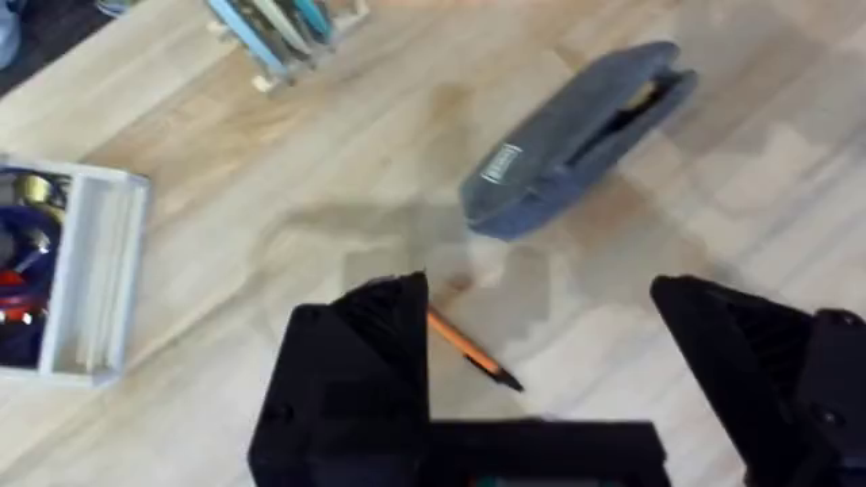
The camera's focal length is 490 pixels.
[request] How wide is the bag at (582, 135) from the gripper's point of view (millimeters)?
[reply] Close to 84 mm.
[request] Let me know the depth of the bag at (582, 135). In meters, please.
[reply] 0.392 m or so.
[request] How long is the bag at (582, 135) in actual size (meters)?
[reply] close to 0.227 m
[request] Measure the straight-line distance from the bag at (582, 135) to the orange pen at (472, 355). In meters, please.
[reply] Straight line: 0.219 m.
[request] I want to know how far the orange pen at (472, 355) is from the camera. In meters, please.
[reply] Close to 0.464 m.
